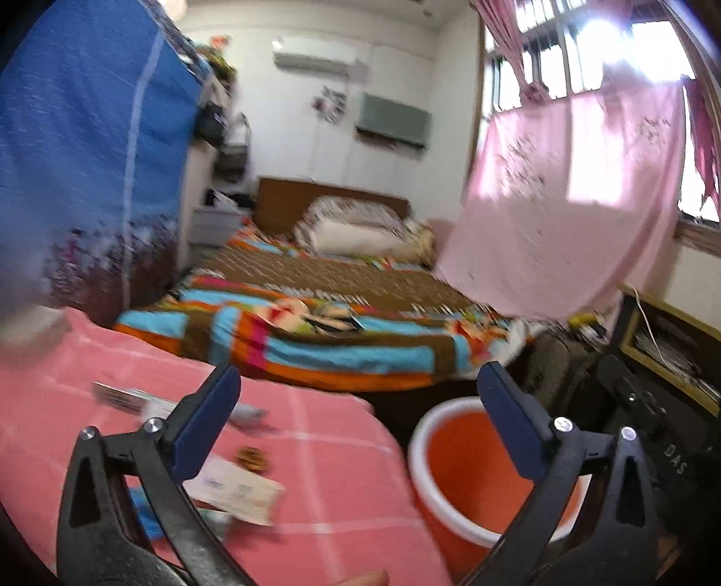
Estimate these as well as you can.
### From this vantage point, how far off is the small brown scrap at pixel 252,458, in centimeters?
19.5 cm

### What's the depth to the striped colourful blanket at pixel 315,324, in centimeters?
68.7 cm

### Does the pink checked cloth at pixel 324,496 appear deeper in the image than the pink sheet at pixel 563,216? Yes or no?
no

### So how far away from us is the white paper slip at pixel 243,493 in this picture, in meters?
0.151 m

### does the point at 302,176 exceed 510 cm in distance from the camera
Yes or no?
no

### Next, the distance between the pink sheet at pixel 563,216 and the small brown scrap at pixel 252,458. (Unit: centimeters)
137.7 cm

